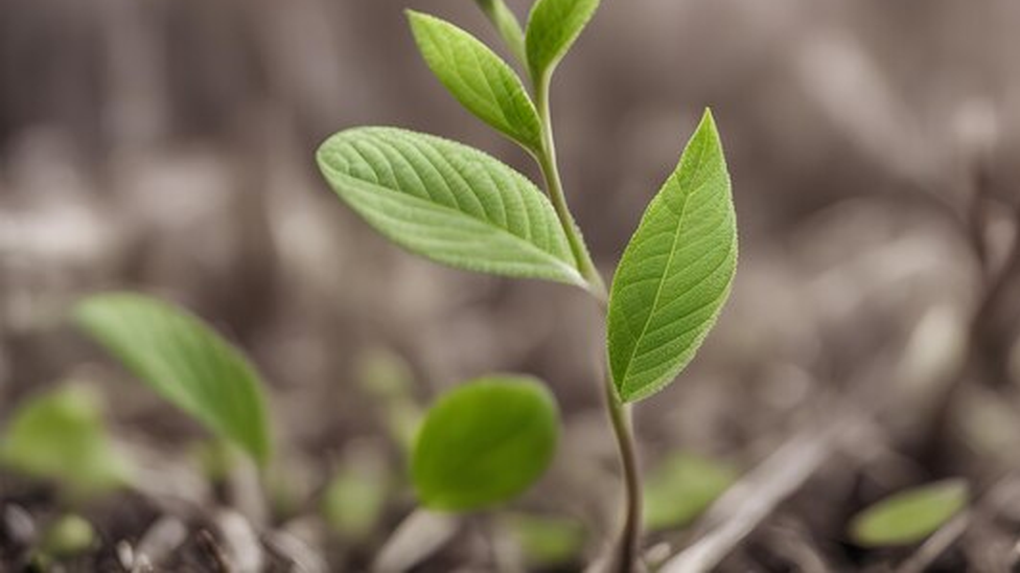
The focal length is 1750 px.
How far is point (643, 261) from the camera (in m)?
0.18
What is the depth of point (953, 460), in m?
0.26
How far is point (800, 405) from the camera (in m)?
0.28
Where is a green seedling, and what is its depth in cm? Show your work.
Pixel: (183, 365)
Edge pixels: (87, 297), (269, 432)
Span in pixels = sqrt((269 - 87)**2 + (432 - 297)**2) = 227 px
Real span ~ 2.8 cm
Depth = focal length * real span / span in pixels = 1750 * 2.8 / 227 = 21.6 cm
